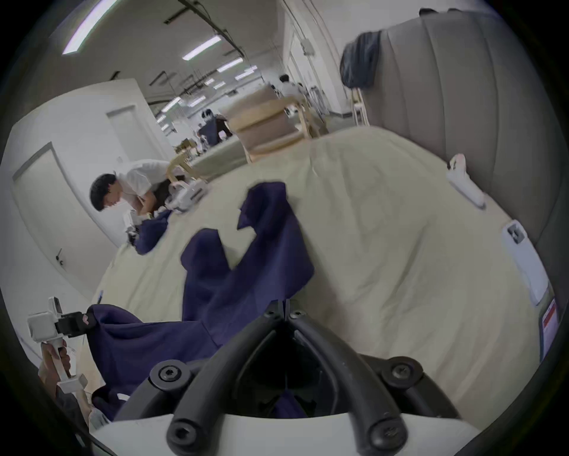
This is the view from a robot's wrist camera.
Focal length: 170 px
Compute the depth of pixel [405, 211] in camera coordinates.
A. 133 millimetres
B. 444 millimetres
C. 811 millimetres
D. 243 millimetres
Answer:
D
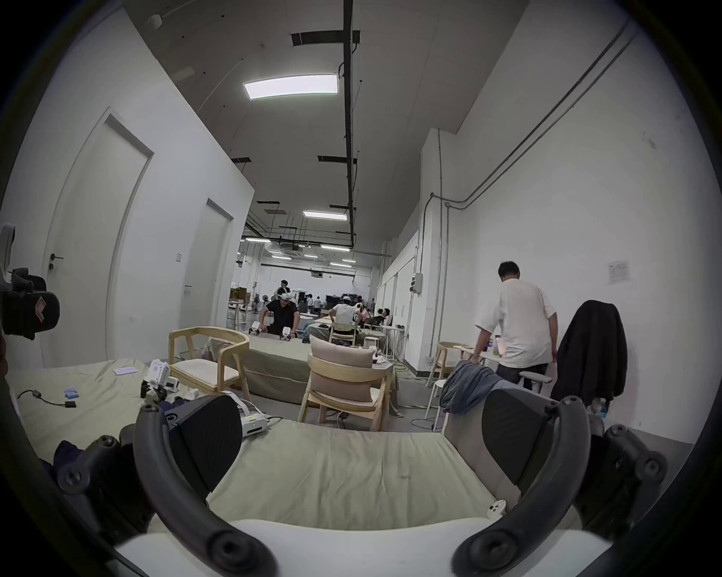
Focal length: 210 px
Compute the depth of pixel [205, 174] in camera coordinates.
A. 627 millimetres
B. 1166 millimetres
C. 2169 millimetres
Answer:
C
